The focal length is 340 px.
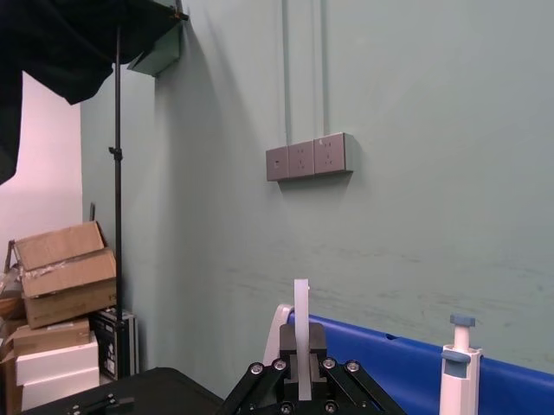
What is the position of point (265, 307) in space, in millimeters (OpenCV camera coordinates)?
(-45, 280, 1010)

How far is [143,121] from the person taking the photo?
1.62 metres

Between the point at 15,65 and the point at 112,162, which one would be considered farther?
the point at 112,162

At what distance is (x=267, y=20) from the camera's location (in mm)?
980

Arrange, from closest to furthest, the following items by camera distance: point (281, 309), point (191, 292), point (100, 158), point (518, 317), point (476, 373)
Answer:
point (476, 373)
point (281, 309)
point (518, 317)
point (191, 292)
point (100, 158)

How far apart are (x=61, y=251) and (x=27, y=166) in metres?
0.95

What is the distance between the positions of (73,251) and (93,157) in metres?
0.81

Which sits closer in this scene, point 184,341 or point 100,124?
point 184,341

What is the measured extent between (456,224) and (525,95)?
23.7 cm

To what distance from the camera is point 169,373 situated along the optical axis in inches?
32.41

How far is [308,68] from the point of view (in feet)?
2.86

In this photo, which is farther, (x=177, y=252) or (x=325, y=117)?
(x=177, y=252)

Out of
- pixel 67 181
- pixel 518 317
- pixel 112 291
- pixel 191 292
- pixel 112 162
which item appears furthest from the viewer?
pixel 67 181

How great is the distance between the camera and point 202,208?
1.25 meters

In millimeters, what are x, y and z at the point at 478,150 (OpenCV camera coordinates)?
(349, -111, 597)

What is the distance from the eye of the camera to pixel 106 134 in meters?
2.03

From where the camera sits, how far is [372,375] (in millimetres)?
321

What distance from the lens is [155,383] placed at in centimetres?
77.7

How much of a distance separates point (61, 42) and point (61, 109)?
1581 mm

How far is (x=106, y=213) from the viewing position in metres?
2.05

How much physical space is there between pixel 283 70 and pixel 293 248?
0.49 meters

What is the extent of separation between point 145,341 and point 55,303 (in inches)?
17.78

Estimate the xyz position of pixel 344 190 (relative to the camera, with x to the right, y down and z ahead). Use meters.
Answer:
(0.152, -0.053, 0.802)
